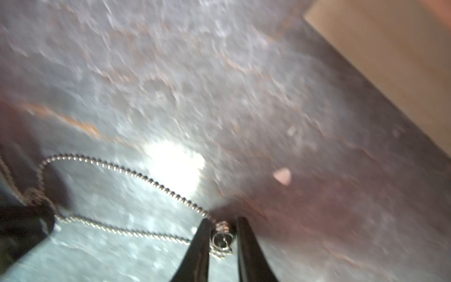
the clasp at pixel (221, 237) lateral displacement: Left 0.1 centimeters.
